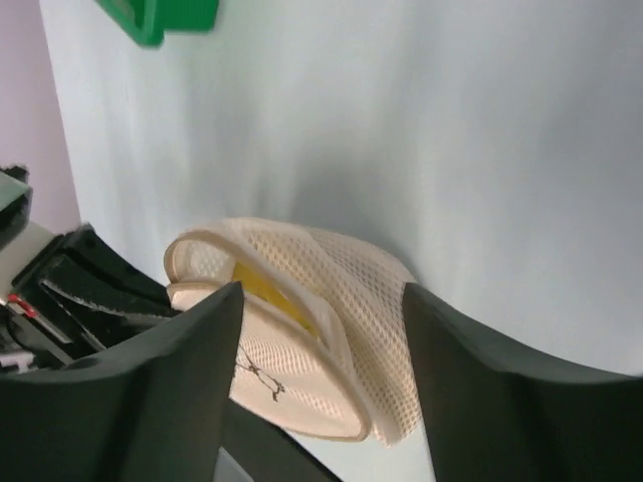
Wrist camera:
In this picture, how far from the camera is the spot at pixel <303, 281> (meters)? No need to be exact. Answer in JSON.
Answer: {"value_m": 0.22}
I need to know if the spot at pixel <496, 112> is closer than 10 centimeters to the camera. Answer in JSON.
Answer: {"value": false}
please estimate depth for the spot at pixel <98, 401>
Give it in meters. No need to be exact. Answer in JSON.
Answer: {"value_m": 0.06}
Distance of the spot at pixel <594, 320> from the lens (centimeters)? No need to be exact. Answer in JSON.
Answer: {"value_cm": 20}
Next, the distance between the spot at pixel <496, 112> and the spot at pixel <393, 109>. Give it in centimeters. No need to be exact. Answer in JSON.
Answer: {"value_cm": 6}
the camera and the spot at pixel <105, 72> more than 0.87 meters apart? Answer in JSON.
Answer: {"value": false}
